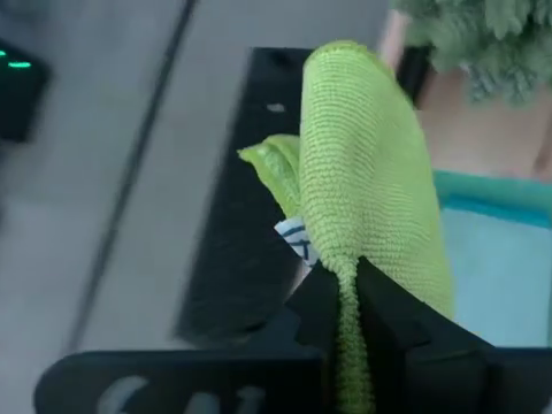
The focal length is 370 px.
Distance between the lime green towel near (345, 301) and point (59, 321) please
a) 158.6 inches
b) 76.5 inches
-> b) 76.5 inches
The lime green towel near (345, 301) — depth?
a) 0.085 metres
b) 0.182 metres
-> a) 0.085 metres
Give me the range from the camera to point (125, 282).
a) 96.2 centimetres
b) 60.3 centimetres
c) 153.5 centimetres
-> c) 153.5 centimetres
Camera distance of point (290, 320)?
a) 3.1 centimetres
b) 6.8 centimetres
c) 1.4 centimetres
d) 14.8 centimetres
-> b) 6.8 centimetres
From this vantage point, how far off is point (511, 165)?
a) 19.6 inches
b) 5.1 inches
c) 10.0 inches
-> c) 10.0 inches
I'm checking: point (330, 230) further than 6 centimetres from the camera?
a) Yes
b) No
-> a) Yes
